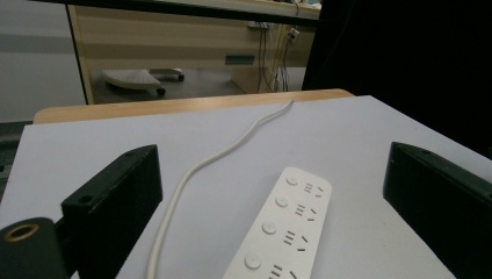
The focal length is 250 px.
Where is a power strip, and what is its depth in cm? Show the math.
Location: (275, 255)
Opposite edges: (255, 218), (315, 252)
Apparent size = √((315 - 255)² + (252 - 218)²) = 69 px
Physical size ≈ 6.6 cm
Depth = focal length × physical size / apparent size = 250 × 6.6 / 69 = 23.9 cm
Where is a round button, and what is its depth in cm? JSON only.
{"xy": [252, 258], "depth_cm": 22.4}
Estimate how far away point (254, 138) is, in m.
0.449
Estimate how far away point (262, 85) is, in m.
1.791
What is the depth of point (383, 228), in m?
0.323
